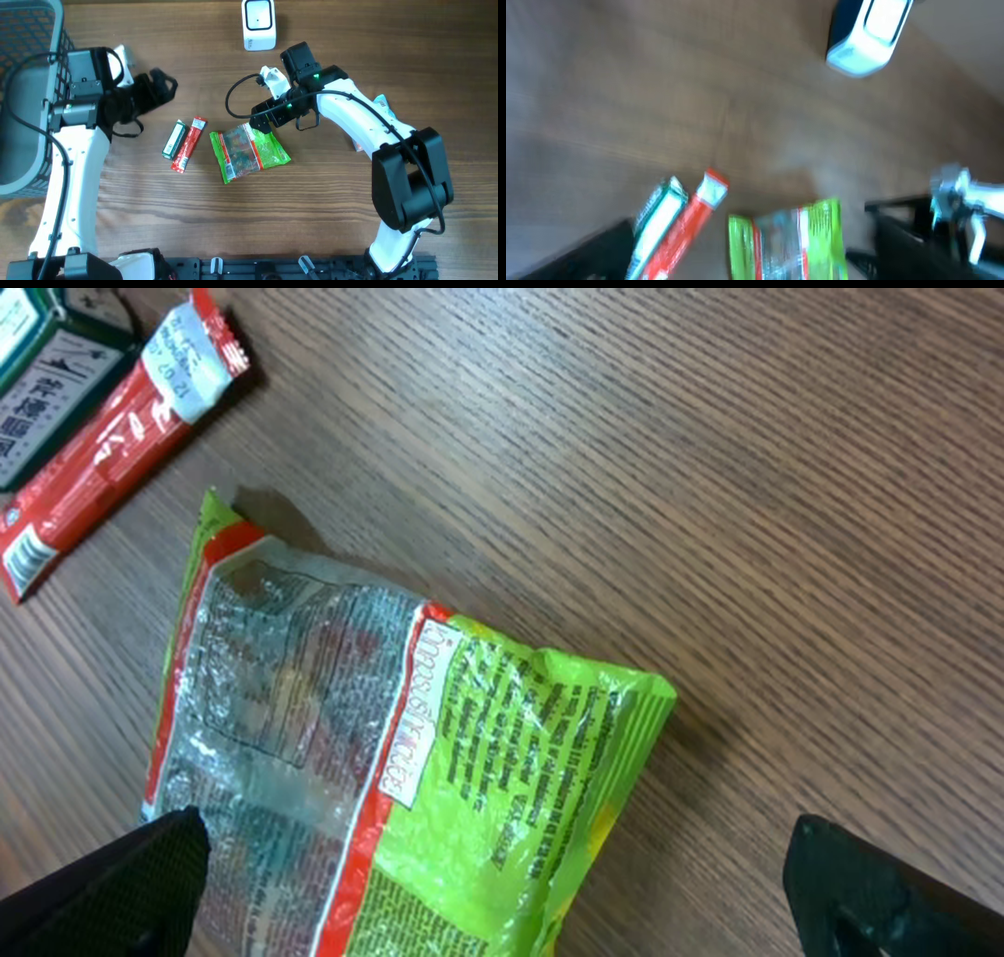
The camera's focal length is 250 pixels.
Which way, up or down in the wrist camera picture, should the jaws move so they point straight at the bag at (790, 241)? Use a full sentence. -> For the jaws to point directly at the bag at (790, 241), the camera frame direction is down.
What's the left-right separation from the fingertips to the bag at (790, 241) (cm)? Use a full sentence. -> The left/right gap between the gripper fingers and the bag at (790, 241) measures 4.8 centimetres to the right.
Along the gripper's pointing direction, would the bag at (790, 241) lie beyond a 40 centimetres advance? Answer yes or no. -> No.
